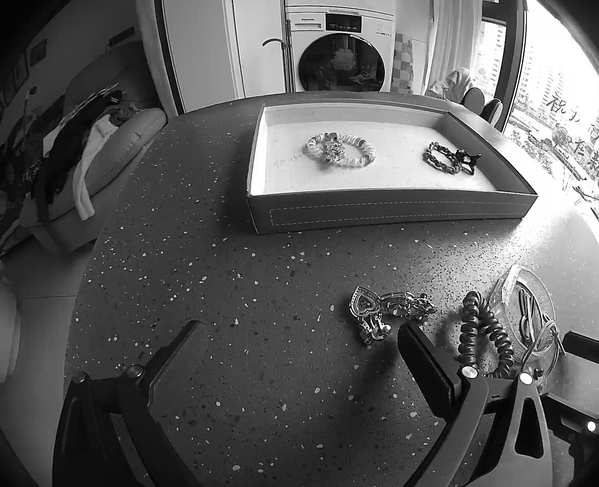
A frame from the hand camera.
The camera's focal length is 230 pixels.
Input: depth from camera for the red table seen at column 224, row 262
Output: Maybe 15.2 cm.
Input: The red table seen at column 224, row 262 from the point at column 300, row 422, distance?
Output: Roughly 11.0 cm in a straight line.
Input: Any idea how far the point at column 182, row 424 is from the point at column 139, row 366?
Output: ~5.7 cm
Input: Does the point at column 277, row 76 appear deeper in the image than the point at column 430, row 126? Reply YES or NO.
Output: YES
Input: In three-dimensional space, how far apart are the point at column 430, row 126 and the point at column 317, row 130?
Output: About 19.2 cm.
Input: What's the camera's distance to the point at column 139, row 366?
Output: It's roughly 6.5 cm from the lens.
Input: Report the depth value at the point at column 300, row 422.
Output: The camera is 9.3 cm from the point at column 300, row 422.
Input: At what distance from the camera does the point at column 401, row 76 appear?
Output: Estimated at 99.7 cm.
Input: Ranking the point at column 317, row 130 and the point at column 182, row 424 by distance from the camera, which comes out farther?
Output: It would be the point at column 317, row 130.
